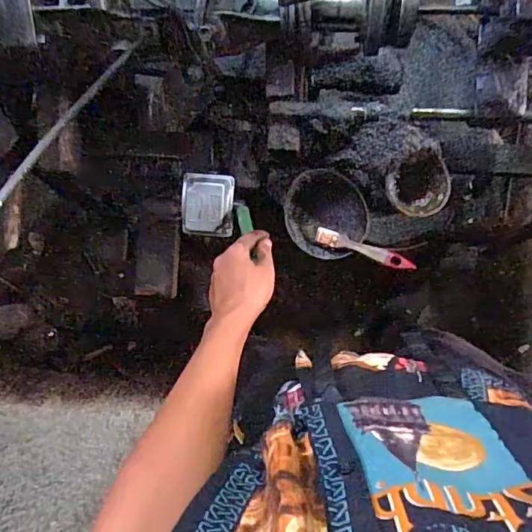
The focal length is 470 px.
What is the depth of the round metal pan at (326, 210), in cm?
67.0
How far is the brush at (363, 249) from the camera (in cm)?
64.3
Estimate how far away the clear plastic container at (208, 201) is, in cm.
66.5
